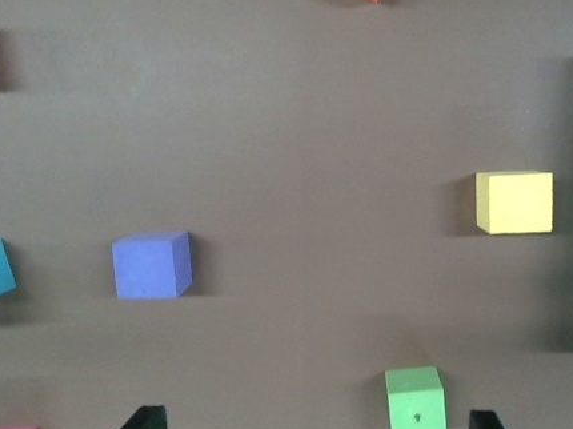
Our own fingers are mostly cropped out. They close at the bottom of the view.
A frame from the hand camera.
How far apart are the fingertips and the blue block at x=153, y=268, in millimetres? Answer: 414
